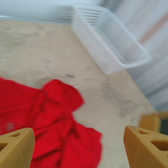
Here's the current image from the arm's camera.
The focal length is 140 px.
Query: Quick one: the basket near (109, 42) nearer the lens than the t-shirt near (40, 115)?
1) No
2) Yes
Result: 1
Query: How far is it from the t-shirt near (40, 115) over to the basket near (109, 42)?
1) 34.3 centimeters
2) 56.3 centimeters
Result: 2
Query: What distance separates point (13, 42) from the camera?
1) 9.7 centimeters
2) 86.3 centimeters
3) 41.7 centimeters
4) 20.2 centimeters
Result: 3
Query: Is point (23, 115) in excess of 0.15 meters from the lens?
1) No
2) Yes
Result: 2
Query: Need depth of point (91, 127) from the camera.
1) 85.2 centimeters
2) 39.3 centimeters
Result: 2
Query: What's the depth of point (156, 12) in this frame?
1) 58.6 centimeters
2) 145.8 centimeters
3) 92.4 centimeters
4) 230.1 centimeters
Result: 1
